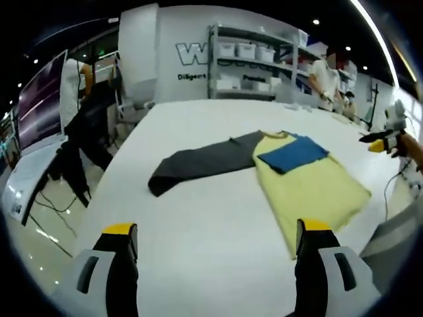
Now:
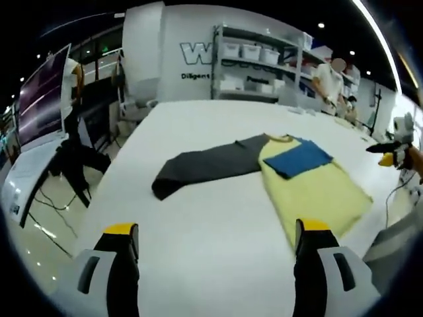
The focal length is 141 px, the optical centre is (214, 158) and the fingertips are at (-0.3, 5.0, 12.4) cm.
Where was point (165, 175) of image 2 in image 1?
[161, 173]
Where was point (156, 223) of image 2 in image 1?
[153, 219]
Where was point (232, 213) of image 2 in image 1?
[226, 208]
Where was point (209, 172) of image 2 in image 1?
[204, 168]
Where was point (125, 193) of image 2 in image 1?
[123, 191]
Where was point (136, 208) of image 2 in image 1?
[134, 206]
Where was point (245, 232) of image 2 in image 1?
[240, 227]
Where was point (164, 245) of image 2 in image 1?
[160, 241]
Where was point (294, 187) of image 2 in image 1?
[289, 181]
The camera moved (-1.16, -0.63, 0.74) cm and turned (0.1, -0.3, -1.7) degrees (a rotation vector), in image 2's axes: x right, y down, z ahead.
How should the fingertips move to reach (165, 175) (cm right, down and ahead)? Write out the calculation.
Same point in image 1: (161, 173)
Lens distortion: small
With the camera's turn undone = (161, 173) rotated by (-0.1, 0.3, 1.7) degrees = (161, 172)
Disparity in x = 161 - 165 = -4 px, too small to triangulate
Estimated depth ≈ 28.8 cm
Right of the camera ≈ -10.5 cm
Down from the camera ≈ 3.8 cm
Offset = (right, down, depth) - fingertips = (-10.5, 3.8, 28.8) - (-0.3, 5.0, 12.4) = (-10.2, -1.2, 16.4) cm
Between the fingers? no
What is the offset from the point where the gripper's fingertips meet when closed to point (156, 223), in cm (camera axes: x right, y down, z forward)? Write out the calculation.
Same point in image 1: (153, 219)
Lens distortion: too large to triangulate
Estimated depth ≈ 20.6 cm
Right of the camera ≈ -9.7 cm
Down from the camera ≈ 11.1 cm
Offset = (right, down, depth) - fingertips = (-9.7, 11.1, 20.6) - (-0.3, 5.0, 12.4) = (-9.4, 6.1, 8.2) cm
Between the fingers? no
